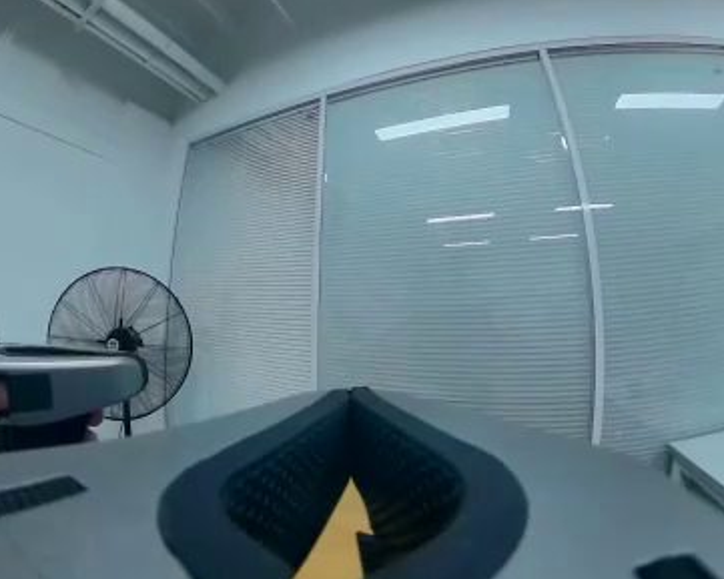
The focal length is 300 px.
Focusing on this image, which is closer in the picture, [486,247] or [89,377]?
[89,377]

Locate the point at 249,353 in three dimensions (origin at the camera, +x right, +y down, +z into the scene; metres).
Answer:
(-0.540, 0.321, 1.427)

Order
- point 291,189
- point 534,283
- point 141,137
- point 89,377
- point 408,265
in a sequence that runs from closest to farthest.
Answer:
point 89,377
point 534,283
point 408,265
point 291,189
point 141,137

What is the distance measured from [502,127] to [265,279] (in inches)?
48.68

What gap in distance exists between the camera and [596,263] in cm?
90.9

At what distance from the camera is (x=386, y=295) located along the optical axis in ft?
3.92

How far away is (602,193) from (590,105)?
374 mm

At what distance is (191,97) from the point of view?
5.364ft

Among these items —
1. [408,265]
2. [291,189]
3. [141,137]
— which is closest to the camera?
[408,265]

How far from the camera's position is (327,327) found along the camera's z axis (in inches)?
50.42

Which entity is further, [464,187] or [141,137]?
[141,137]

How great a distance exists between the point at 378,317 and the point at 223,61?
81.77 inches

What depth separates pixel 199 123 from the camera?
1699 millimetres

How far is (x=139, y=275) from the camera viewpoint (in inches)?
53.33

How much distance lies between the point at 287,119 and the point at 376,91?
0.50 metres

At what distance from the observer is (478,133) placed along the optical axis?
3.532 feet

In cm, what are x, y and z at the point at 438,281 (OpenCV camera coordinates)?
(28.4, -2.7, 112.3)

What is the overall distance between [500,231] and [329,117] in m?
0.96

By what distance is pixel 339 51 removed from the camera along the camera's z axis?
132.5 cm

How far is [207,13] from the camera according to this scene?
143.0cm

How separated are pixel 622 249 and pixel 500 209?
46.2cm

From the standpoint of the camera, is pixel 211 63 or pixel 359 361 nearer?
pixel 359 361

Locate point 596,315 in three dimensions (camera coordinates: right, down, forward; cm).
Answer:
(79.2, 10.9, 90.4)
